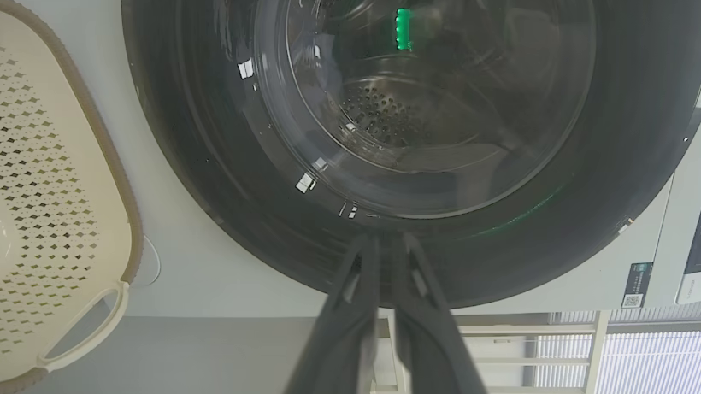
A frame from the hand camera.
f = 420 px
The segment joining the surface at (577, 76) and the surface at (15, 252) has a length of 613 mm.
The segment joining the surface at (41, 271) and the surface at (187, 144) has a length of 218 mm.
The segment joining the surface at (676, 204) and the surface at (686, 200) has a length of 12 mm.
